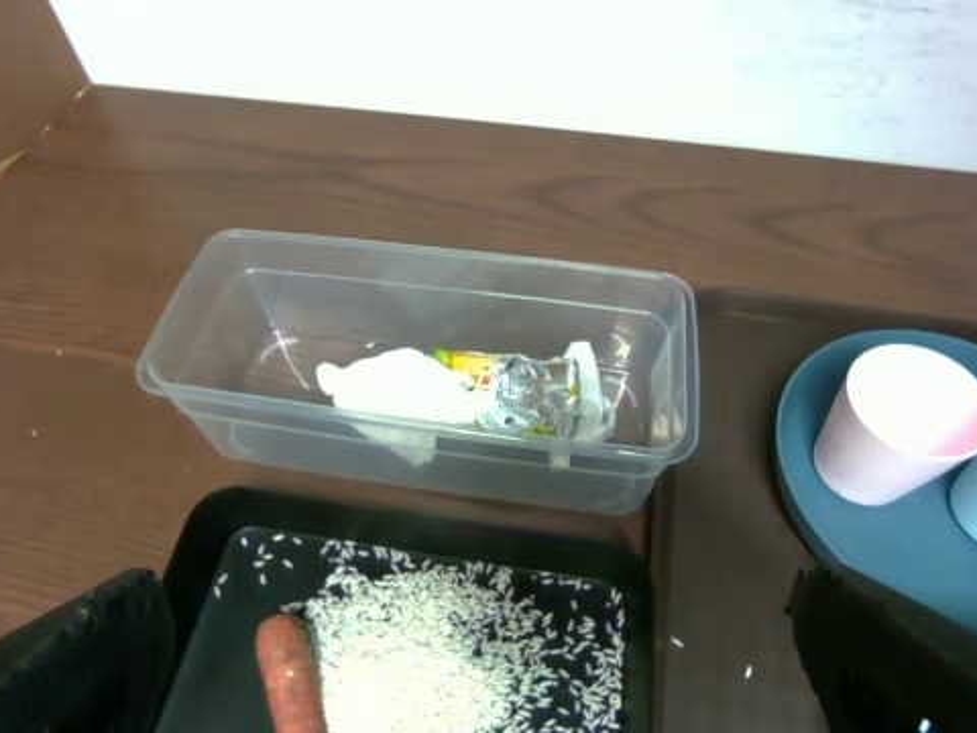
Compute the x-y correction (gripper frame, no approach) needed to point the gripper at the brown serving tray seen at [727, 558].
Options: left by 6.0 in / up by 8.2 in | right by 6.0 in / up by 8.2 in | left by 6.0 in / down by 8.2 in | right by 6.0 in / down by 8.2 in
right by 6.0 in / down by 8.2 in
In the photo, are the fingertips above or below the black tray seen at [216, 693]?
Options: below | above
above
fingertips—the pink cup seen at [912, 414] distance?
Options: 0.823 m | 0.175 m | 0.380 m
0.380 m
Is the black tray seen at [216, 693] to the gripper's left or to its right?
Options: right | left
left
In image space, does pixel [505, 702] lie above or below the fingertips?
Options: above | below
below
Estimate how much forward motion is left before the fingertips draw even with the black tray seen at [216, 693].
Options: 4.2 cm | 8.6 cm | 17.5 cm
17.5 cm
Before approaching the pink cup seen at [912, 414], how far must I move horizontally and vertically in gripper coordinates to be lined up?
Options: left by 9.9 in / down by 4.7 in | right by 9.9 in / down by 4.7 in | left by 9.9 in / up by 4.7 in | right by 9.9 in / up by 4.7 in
right by 9.9 in / down by 4.7 in
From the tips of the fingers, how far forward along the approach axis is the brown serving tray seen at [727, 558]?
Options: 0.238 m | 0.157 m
0.238 m
